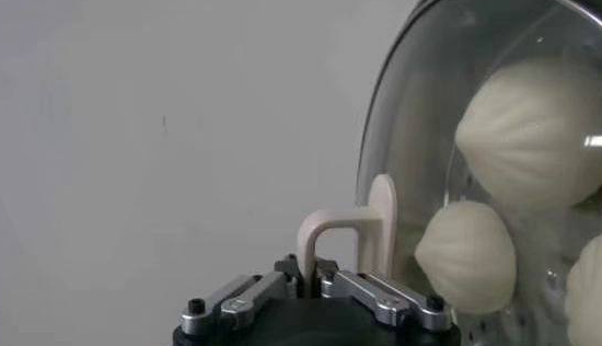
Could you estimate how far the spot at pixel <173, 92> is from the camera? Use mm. roughly 513 millimetres
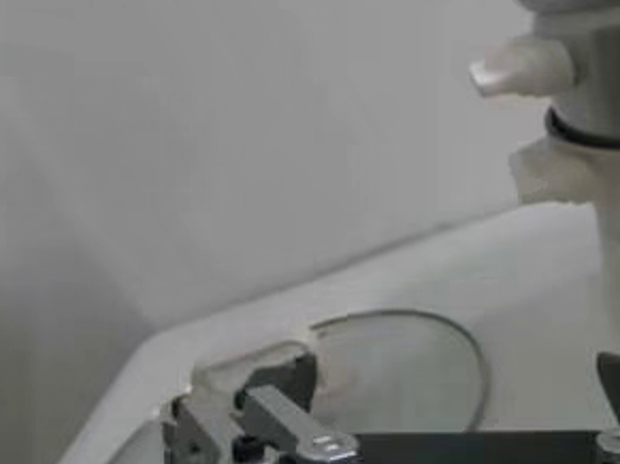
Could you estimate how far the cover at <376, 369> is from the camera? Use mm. roughly 509 millimetres
